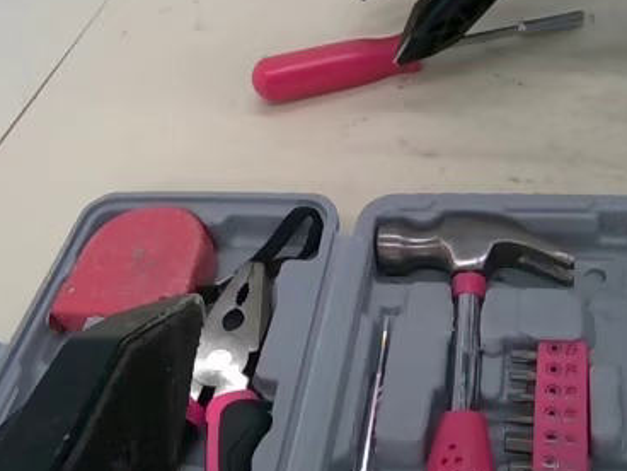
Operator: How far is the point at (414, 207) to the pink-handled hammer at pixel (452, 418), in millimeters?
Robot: Approximately 88 millimetres
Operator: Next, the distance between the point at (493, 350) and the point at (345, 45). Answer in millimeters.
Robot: Approximately 191 millimetres
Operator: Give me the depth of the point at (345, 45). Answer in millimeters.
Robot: Approximately 348 millimetres
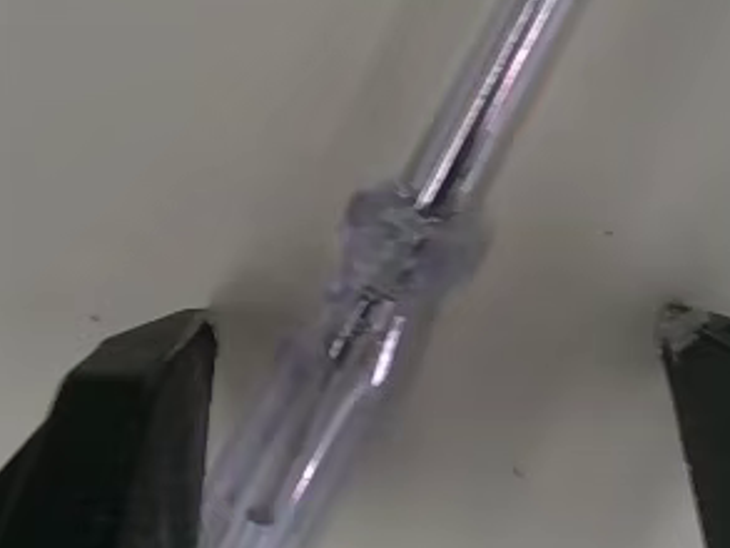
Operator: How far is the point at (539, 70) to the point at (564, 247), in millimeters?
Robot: Approximately 17 millimetres
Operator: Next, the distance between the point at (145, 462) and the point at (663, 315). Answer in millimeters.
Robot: Approximately 53 millimetres
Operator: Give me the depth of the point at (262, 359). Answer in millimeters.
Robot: Approximately 102 millimetres
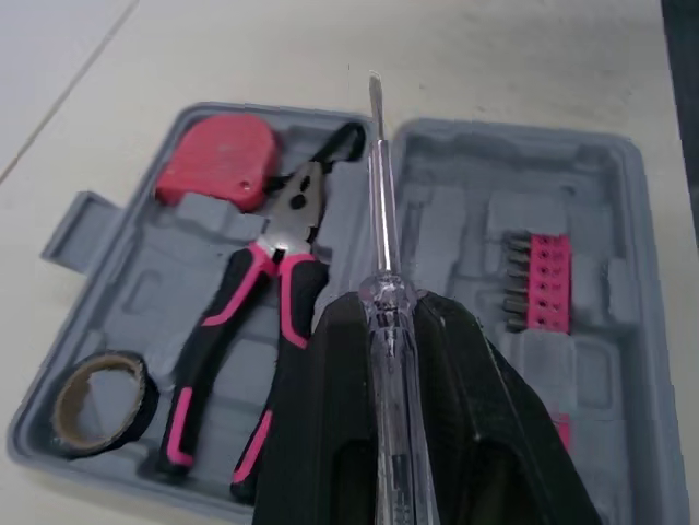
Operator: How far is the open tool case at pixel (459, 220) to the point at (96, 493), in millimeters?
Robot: Approximately 193 millimetres
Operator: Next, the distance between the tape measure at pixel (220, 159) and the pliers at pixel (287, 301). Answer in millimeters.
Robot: Approximately 93 millimetres
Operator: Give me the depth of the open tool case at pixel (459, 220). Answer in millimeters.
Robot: Approximately 197 millimetres
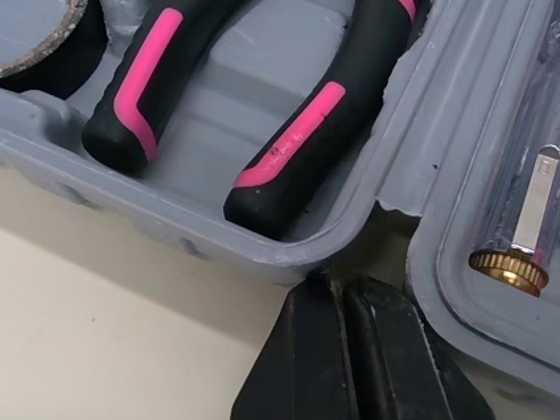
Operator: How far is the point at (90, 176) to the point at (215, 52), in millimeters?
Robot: Approximately 44 millimetres
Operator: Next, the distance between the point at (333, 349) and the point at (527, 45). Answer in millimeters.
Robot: Approximately 70 millimetres
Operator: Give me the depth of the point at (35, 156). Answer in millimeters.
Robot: Approximately 91 millimetres
